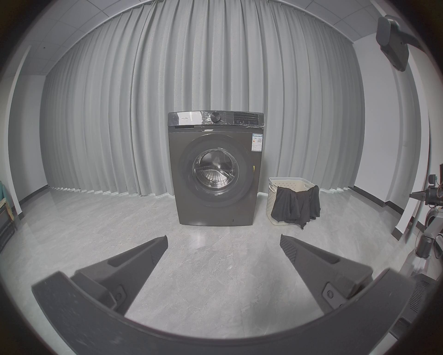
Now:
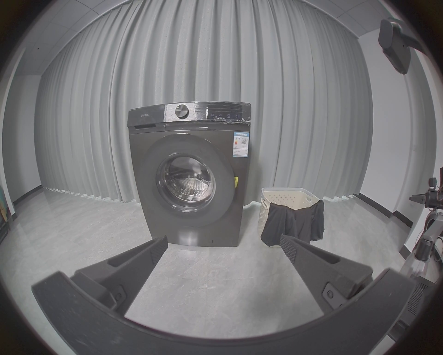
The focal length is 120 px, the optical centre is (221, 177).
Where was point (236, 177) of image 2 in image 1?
[253, 166]
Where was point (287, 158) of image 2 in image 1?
[288, 153]
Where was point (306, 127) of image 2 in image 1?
[304, 127]
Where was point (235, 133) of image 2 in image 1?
[253, 134]
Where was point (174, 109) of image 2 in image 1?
[209, 115]
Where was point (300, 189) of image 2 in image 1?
[299, 178]
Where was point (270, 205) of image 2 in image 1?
[278, 188]
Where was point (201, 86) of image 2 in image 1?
[216, 93]
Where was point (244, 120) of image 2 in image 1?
[259, 126]
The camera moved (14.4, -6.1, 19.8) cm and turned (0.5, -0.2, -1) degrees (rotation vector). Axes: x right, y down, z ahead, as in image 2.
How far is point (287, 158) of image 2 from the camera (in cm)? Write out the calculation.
Same point in image 1: (288, 153)
Lens distortion: too large to triangulate
Depth ≈ 110.1 cm
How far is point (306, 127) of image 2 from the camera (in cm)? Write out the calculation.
Same point in image 1: (304, 127)
Lens distortion: too large to triangulate
Depth ≈ 101.0 cm
